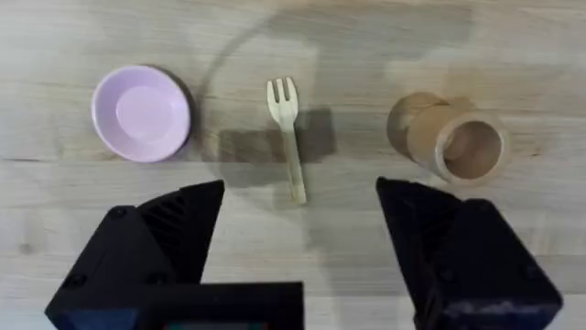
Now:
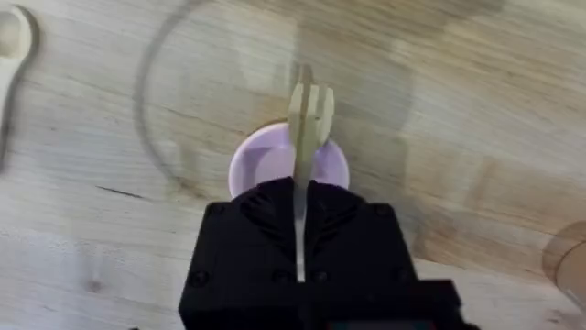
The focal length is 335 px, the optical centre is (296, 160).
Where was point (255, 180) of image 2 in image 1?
[118, 123]
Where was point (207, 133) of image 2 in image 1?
[71, 95]
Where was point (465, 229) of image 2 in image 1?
[309, 127]
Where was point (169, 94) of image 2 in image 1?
[34, 71]
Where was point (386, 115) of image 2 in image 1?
[203, 45]
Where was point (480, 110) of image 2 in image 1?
[276, 22]
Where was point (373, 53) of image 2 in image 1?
out of view
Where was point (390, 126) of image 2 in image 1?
[209, 53]
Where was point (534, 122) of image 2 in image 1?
[324, 20]
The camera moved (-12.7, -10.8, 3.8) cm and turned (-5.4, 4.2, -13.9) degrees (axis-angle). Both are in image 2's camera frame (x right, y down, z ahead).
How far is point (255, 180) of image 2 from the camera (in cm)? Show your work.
Same point in image 1: (118, 123)
Lens distortion: small
Without the rotation = (118, 123) rotated by (5.4, -4.2, 13.9) degrees = (100, 41)
Parallax in x = 100 − 255 = -155 px
Pixels from centre = 100 − 296 = -196 px
Depth = (focal length × move right − pixels from centre × move ahead) ÷ parallax = (335 × (-12.7) − (-196) × 3.8) ÷ (-155) = (-4254.5 − (-744.8)) ÷ (-155) = -3509.7 ÷ (-155) = 22.6 cm
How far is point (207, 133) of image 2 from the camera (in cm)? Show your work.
Same point in image 1: (71, 95)
Lens distortion: small
Without the rotation = (71, 95) rotated by (5.4, -4.2, 13.9) degrees = (54, -3)
Parallax in x = 54 − 207 = -153 px
Pixels from centre = 54 − 296 = -242 px
Depth = (focal length × move right − pixels from centre × move ahead) ÷ parallax = (335 × (-12.7) − (-242) × 3.8) ÷ (-153) = (-4254.5 − (-919.6)) ÷ (-153) = -3334.9 ÷ (-153) = 21.8 cm
